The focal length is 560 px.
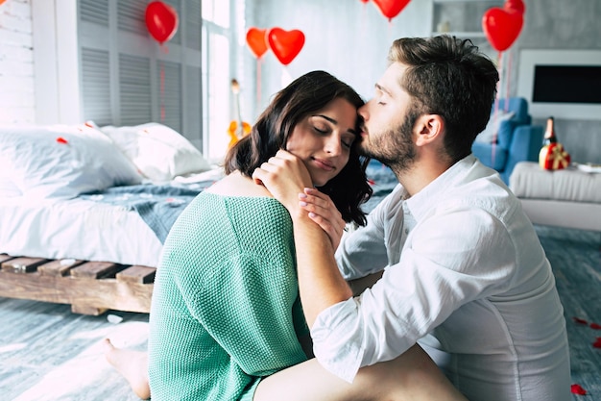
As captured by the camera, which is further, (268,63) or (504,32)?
(268,63)

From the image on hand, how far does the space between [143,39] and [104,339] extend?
8.55 feet

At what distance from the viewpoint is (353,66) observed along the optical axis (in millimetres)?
7199

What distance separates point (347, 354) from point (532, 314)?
379 millimetres

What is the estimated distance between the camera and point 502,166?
545 centimetres

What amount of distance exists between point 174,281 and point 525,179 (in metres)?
3.20

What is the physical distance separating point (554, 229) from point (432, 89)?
150 inches

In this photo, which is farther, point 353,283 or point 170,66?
point 170,66

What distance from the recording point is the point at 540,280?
109cm

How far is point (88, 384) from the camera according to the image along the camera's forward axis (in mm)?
1835

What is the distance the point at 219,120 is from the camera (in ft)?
20.4

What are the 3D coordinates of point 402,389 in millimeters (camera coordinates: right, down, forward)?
(192, 355, 1058)

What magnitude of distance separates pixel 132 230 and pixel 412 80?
1.49 meters

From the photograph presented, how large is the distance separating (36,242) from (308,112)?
5.36 ft

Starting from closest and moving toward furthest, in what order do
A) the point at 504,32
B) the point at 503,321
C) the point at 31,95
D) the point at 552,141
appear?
the point at 503,321
the point at 31,95
the point at 552,141
the point at 504,32

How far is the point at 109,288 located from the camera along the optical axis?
2.27 m

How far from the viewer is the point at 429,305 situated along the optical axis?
0.98 metres

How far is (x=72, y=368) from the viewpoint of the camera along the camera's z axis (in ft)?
6.31

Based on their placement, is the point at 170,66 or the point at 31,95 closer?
the point at 31,95

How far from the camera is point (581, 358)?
7.06ft

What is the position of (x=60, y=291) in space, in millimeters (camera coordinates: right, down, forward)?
(-991, 376, 2320)

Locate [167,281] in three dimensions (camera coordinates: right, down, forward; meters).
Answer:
(-0.28, 0.17, 1.18)

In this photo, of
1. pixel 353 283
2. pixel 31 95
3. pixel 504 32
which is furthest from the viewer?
pixel 504 32
